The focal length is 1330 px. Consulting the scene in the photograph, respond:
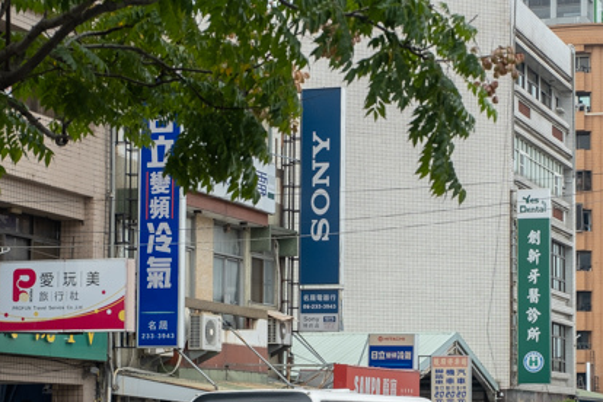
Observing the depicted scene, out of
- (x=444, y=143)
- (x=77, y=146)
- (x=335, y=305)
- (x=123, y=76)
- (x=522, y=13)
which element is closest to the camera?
(x=444, y=143)

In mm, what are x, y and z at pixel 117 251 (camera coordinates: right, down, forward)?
(-4038, 1114, 29618)

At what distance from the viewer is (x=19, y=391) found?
29539 mm

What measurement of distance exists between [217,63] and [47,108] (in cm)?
183

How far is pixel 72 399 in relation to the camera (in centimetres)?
2776

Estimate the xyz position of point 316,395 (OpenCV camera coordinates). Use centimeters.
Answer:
(24, 307, 2094)

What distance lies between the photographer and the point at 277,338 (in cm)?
3522

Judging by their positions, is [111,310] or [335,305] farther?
[335,305]

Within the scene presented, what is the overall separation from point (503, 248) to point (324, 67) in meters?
10.1

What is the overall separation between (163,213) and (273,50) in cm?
1624

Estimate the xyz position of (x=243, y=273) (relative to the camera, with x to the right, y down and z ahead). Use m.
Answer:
(-1.47, 1.85, 34.20)

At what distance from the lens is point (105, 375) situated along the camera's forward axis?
27.8 m

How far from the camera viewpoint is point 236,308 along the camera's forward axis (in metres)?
32.5

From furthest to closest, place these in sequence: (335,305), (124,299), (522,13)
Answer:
1. (522,13)
2. (335,305)
3. (124,299)

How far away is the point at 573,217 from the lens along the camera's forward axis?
6123 centimetres

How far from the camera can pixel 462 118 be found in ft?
33.4

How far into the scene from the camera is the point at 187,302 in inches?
1195

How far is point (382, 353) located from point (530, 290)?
14.4 meters

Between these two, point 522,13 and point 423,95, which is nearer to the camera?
point 423,95

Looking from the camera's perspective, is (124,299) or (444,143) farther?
(124,299)

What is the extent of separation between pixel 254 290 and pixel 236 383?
4.23 metres

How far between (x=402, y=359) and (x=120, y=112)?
89.5ft

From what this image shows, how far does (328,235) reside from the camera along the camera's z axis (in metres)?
34.1
